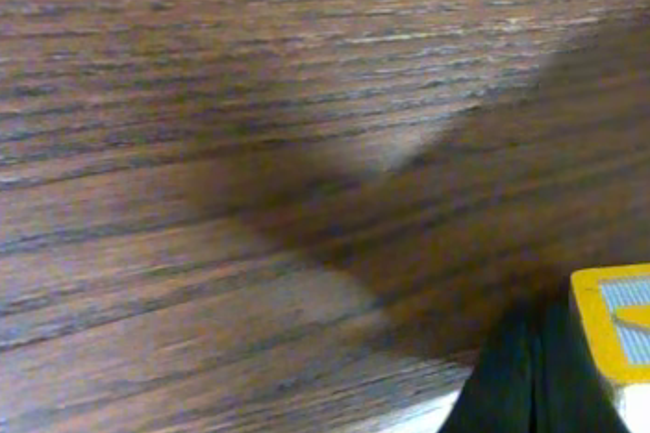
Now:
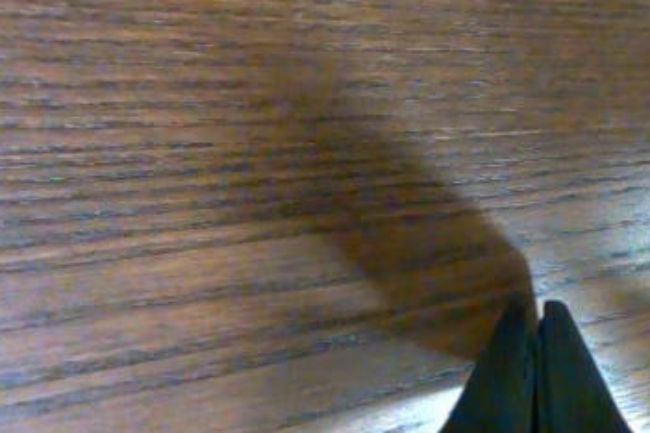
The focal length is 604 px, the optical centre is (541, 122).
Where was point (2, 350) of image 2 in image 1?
out of view
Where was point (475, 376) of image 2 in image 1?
on the gripper
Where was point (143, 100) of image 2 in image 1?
out of view
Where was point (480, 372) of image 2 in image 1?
on the gripper
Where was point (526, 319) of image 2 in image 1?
on the gripper
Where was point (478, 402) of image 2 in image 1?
on the gripper
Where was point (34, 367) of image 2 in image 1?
out of view
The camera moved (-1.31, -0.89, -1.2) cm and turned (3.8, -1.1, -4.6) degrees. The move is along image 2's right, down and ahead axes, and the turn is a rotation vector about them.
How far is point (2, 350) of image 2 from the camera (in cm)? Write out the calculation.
Match in image 1: out of view, so can't triangulate
Estimated depth ≈ 6.7 cm
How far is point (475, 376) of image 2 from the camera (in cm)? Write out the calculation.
Match in image 1: it moves with the camera, so can't triangulate
Estimated depth ≈ 7.1 cm
